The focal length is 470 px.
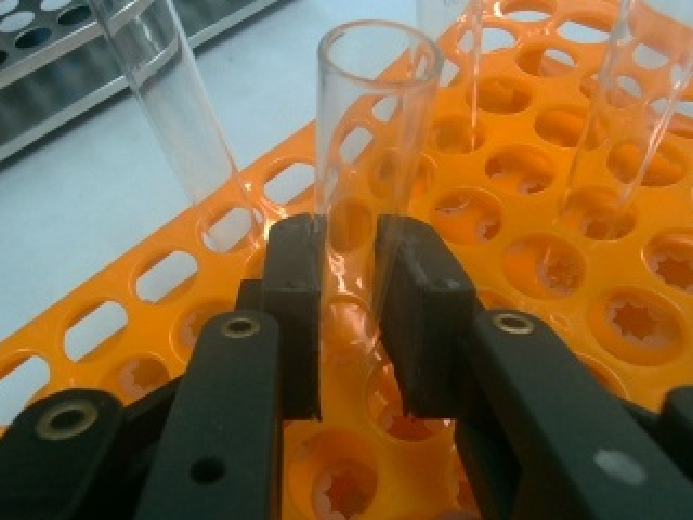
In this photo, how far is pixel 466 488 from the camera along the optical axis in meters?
0.091

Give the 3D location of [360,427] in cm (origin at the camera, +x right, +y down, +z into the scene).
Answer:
(0.3, 3.5, 9.8)

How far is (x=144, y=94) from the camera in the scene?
96mm

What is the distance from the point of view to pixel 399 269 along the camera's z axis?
0.085m

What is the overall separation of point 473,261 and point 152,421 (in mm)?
81

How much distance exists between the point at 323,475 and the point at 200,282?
57mm

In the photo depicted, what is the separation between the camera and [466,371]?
0.260 ft

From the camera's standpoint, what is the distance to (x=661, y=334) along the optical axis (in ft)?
0.346

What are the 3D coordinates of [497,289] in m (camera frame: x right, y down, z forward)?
(0.035, 0.007, 0.113)

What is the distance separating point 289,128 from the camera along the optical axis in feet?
0.734

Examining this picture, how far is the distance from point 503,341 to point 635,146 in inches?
2.37

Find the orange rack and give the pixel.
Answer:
(180, 282)

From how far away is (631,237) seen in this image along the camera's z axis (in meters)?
0.117

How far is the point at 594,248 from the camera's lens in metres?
0.116

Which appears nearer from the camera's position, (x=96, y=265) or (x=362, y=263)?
(x=362, y=263)

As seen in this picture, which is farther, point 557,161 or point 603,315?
point 557,161

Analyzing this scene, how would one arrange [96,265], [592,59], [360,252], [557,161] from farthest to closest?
1. [96,265]
2. [592,59]
3. [557,161]
4. [360,252]

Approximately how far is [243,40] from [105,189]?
123 millimetres
